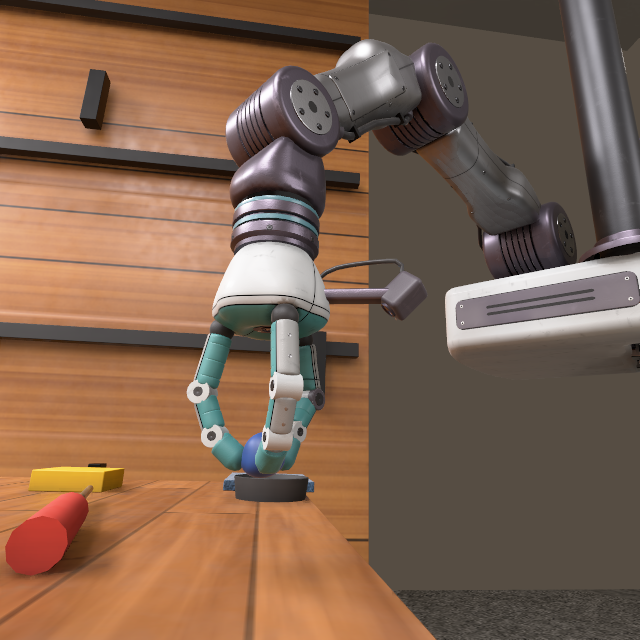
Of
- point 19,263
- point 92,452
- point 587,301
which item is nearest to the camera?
point 587,301

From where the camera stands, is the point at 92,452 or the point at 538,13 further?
the point at 538,13

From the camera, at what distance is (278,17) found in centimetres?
201.4

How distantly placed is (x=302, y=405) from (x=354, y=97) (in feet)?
0.83

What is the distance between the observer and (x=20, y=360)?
4.835 feet

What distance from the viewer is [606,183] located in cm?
45.4

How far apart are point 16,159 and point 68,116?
26.1 centimetres

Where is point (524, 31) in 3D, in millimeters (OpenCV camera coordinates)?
(1442, -2034, 3113)

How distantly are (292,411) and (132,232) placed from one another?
1612 millimetres

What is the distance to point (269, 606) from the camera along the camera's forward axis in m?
0.25

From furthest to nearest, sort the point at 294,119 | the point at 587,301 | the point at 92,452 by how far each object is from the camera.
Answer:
the point at 92,452
the point at 587,301
the point at 294,119

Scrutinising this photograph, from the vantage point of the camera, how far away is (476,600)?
3.08m

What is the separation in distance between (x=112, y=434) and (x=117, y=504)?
0.92 metres

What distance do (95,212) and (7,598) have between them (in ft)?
5.41

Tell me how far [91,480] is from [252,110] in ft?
2.36

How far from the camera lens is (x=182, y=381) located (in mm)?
1521

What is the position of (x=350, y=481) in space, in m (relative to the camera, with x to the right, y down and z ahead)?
(0.104, 0.549, 1.500)

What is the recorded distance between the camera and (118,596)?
25.4 centimetres

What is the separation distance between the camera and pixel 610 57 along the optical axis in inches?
19.07

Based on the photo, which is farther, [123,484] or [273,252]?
[123,484]

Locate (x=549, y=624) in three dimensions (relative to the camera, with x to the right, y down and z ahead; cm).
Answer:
(139.5, 185.1, 268.4)

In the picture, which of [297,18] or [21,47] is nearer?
[21,47]

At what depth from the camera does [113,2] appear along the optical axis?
1.92 m
